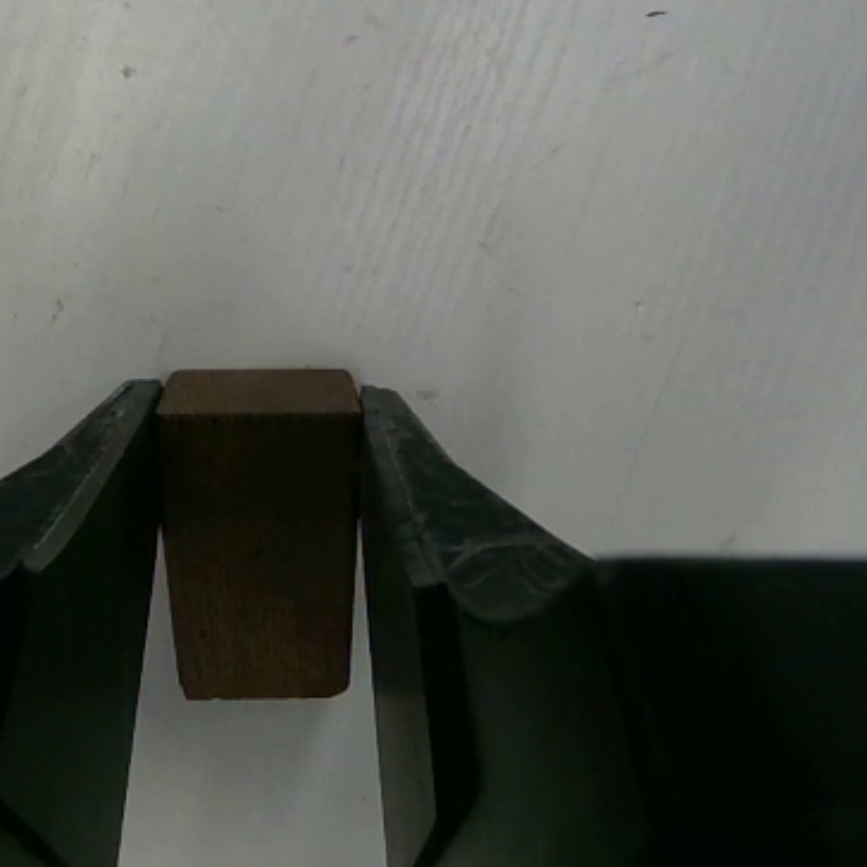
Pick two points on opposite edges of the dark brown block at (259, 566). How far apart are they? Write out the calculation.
Real span ≈ 5.4 cm
Endpoints: (259, 370), (259, 699)
Span in pixels = 699 - 370 = 329 px
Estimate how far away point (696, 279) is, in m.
0.161
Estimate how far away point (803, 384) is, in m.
0.167
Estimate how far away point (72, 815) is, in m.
0.089
